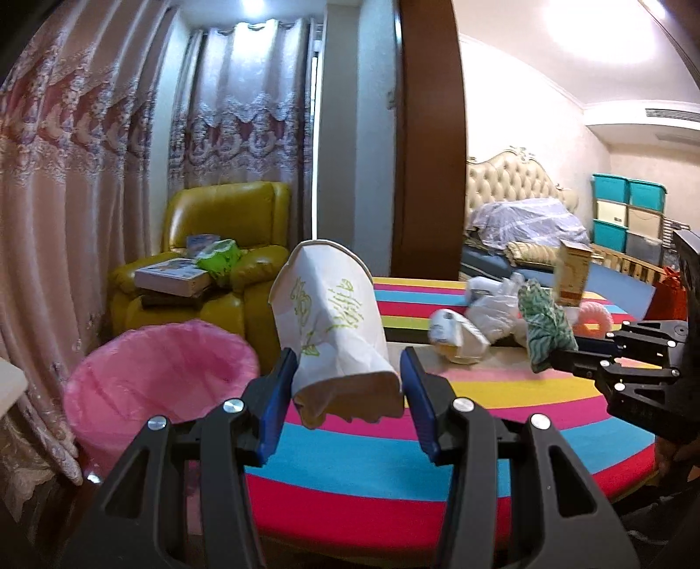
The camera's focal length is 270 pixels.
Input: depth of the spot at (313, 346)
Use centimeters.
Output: I'd say 10.0 cm.
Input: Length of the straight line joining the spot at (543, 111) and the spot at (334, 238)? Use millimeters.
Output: They're about 2796 mm apart.
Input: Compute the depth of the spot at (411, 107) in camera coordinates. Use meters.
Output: Close to 0.755 m.
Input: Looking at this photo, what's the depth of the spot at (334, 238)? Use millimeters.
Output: Its depth is about 1714 mm.
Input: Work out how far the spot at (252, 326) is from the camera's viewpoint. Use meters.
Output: Its depth is about 1.013 m.
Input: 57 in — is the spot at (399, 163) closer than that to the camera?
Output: yes
